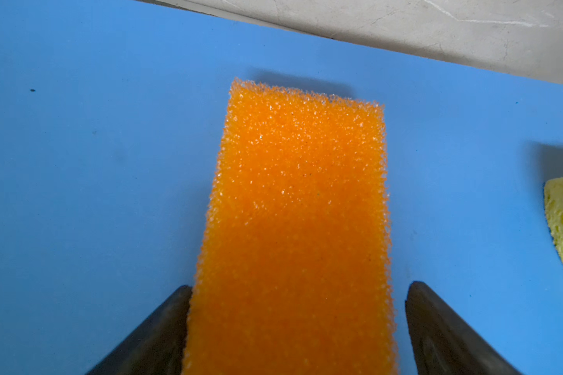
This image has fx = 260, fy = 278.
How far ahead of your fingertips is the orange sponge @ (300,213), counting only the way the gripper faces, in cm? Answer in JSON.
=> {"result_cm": 1.5}
